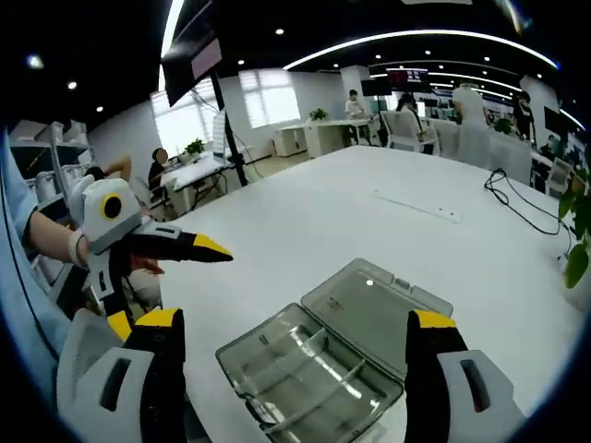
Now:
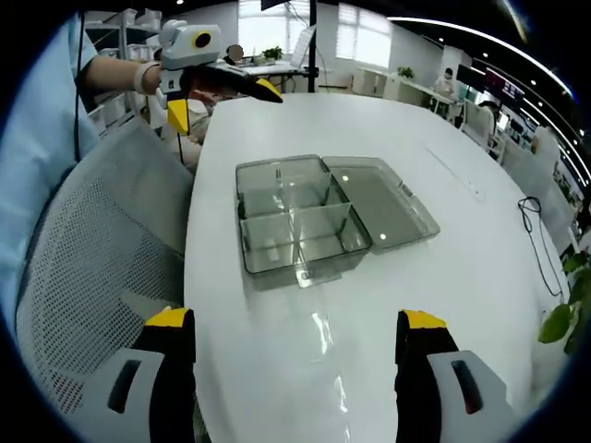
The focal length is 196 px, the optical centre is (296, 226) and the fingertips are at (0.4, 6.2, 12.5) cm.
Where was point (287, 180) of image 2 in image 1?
[277, 342]
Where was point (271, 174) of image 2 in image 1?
[257, 344]
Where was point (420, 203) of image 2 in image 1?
[423, 291]
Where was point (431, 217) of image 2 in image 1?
[439, 299]
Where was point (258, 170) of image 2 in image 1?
[240, 348]
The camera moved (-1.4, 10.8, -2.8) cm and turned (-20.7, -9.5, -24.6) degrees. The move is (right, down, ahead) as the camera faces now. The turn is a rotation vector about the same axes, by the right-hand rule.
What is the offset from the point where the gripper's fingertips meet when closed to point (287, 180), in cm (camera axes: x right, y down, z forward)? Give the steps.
Same point in image 1: (277, 342)
Lens distortion: too large to triangulate
Estimated depth ≈ 28.2 cm
Right of the camera = (x − centre x) × depth ÷ focal length = (287 − 296) × 28.2 ÷ 196 = -1.3 cm
Down from the camera = (y − centre y) × depth ÷ focal length = (180 − 226) × 28.2 ÷ 196 = -6.6 cm
From the fingertips = (right, down, depth) − fingertips = (-1.3, -6.6, 28.2) − (0.4, 6.2, 12.5) = (-1.7, -12.8, 15.7) cm
Between the fingers? no
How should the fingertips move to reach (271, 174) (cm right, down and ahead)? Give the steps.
Same point in image 1: (257, 344)
Lens distortion: too large to triangulate
Estimated depth ≈ 26.6 cm
Right of the camera = (x − centre x) × depth ÷ focal length = (271 − 296) × 26.6 ÷ 196 = -3.4 cm
Down from the camera = (y − centre y) × depth ÷ focal length = (174 − 226) × 26.6 ÷ 196 = -7.1 cm
From the fingertips = (right, down, depth) − fingertips = (-3.4, -7.1, 26.6) − (0.4, 6.2, 12.5) = (-3.8, -13.3, 14.1) cm
Between the fingers? no
